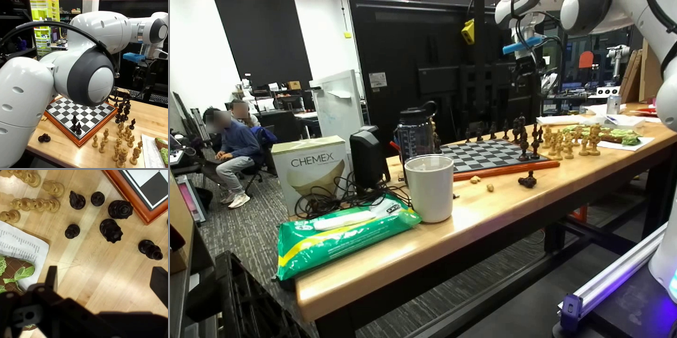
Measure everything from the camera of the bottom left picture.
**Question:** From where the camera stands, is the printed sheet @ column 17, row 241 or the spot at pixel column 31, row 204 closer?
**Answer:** Should be the spot at pixel column 31, row 204.

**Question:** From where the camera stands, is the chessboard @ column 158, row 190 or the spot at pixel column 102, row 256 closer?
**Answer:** Should be the chessboard @ column 158, row 190.

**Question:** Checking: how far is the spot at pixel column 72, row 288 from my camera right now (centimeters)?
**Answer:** It's roughly 40 cm from the lens.

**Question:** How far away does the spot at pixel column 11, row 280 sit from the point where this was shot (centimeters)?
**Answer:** Approximately 38 cm.

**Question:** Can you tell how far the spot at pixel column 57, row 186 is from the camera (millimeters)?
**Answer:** Roughly 303 mm.

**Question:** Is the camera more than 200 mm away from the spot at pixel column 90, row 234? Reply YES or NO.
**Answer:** YES

